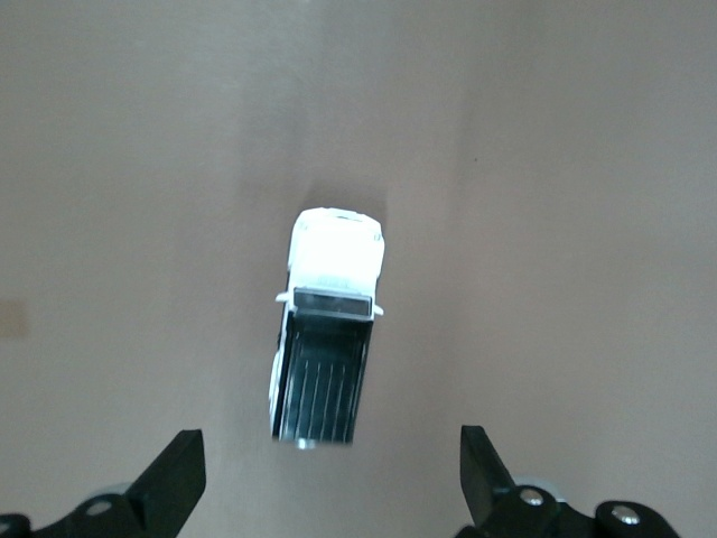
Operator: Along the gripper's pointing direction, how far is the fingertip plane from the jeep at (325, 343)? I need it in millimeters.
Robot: 62 mm in the pointing direction.
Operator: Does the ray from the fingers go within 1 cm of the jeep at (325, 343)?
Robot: no
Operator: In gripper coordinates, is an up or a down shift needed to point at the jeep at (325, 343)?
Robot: It's up.
